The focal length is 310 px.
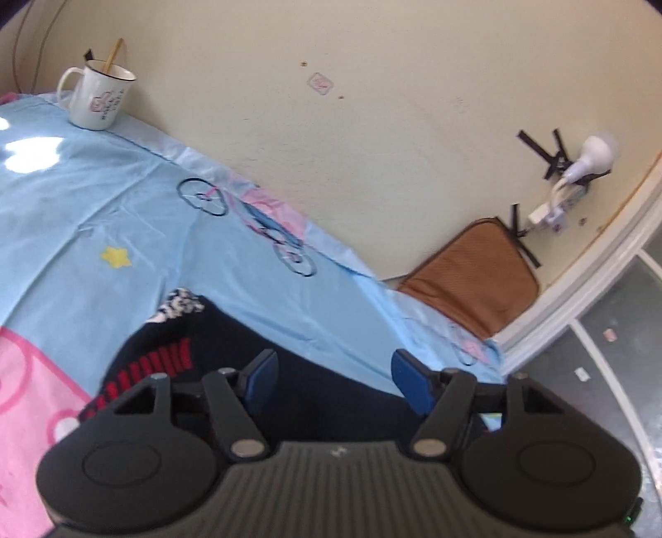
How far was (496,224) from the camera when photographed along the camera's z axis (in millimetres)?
538

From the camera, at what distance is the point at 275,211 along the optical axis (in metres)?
0.467

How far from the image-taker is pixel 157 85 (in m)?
0.333

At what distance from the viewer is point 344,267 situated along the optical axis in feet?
1.685

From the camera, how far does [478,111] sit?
0.415m

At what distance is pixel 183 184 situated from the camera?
0.351 metres

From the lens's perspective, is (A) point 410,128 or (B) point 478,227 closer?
(A) point 410,128

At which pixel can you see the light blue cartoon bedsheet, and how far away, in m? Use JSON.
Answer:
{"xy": [103, 186], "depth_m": 0.239}

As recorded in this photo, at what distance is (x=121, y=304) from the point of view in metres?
0.187

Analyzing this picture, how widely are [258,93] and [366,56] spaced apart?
0.544 feet

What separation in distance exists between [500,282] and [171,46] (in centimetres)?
77.0

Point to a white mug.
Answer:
[97,97]

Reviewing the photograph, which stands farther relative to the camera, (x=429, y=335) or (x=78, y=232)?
(x=429, y=335)

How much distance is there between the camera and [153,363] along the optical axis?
13.9cm

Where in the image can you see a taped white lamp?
[596, 153]

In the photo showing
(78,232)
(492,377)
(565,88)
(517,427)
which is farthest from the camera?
(492,377)

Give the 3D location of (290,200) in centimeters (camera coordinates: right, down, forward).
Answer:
(-7.9, -13.6, 49.0)

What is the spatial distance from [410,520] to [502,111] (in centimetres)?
57.0

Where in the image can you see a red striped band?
(157, 364)

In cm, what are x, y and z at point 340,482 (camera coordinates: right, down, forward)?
(0.0, 4.0, 5.3)

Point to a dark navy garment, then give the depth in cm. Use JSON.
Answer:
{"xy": [232, 331], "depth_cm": 20.0}

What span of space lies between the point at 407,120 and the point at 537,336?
0.624 metres

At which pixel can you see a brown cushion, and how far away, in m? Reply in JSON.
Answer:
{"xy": [476, 277], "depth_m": 0.606}
